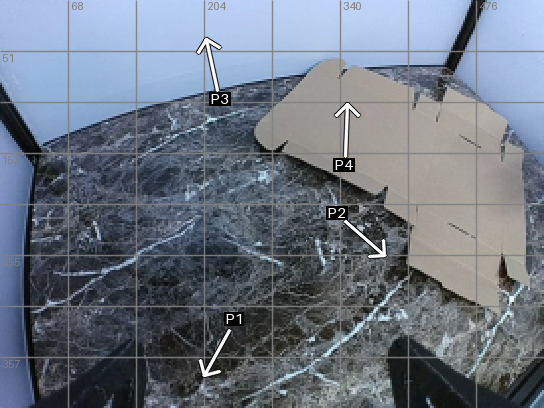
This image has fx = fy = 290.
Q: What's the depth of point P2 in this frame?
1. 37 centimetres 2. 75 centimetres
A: 1
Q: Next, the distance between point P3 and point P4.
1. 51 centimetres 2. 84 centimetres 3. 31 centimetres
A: 3
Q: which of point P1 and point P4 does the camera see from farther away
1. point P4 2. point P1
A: 1
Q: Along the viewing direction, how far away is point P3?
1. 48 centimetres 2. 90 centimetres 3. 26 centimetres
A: 1
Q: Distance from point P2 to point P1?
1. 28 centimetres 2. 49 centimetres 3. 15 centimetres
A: 1
